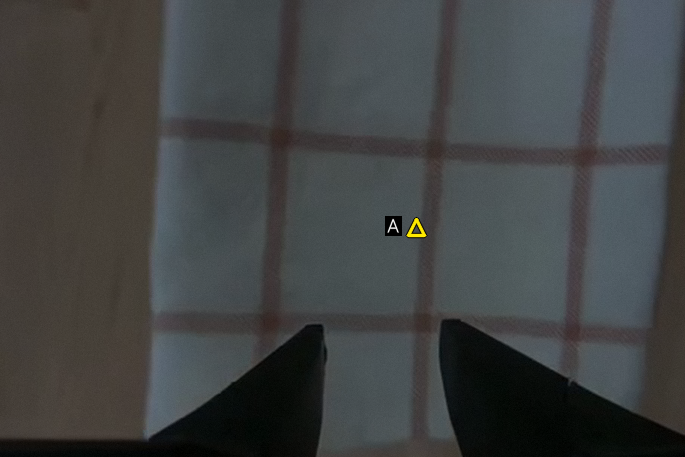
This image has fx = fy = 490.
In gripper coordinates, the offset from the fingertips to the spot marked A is 0.7in to the right, 0.1in up and 3.3in forward.
